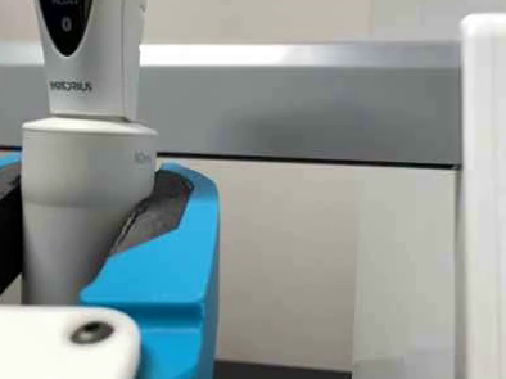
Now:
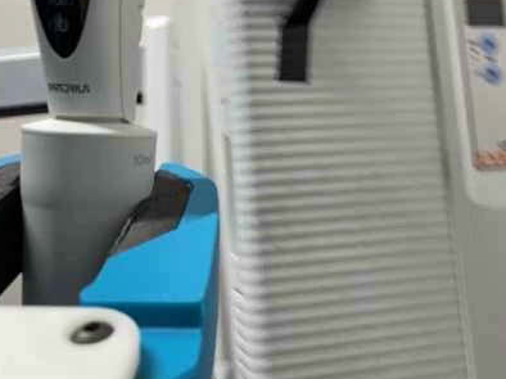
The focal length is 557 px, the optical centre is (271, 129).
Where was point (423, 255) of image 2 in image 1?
out of view
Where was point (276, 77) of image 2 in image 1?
out of view
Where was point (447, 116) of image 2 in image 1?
out of view
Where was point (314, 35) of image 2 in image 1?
out of view
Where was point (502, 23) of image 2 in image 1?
out of view
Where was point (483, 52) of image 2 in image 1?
out of view
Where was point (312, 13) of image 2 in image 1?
out of view
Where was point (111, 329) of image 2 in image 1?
on the gripper
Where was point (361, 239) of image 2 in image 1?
out of view
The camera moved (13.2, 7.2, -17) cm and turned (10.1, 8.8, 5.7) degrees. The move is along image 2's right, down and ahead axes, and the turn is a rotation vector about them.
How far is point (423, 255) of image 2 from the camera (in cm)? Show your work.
Same point in image 1: out of view, so can't triangulate
Estimated depth ≈ 33.1 cm
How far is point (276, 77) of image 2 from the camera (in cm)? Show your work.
Same point in image 1: out of view, so can't triangulate
Estimated depth ≈ 32.7 cm
